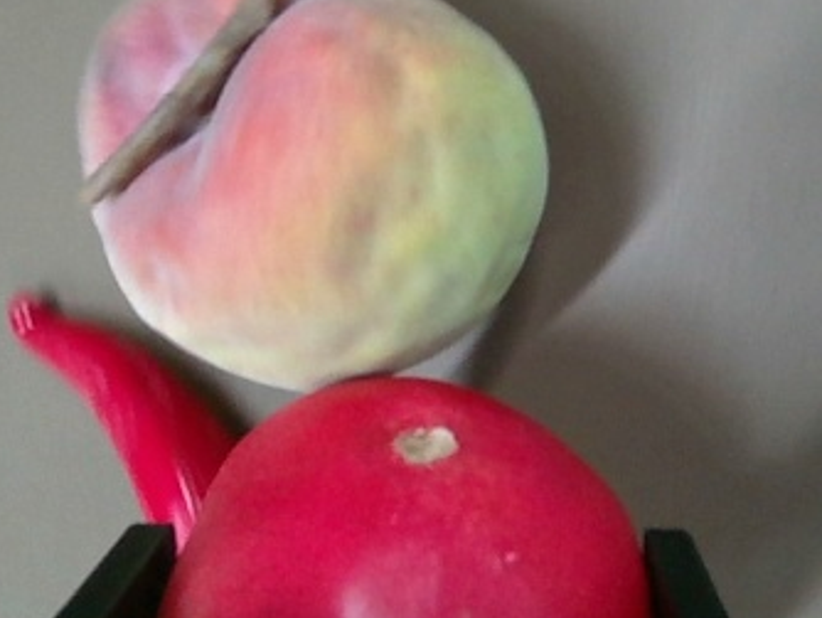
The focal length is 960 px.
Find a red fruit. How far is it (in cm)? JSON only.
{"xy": [404, 616], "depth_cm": 11.6}
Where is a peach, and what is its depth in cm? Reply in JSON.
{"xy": [338, 217], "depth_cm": 14.5}
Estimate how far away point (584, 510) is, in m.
0.13
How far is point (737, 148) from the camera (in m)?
0.18
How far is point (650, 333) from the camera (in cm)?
19.2
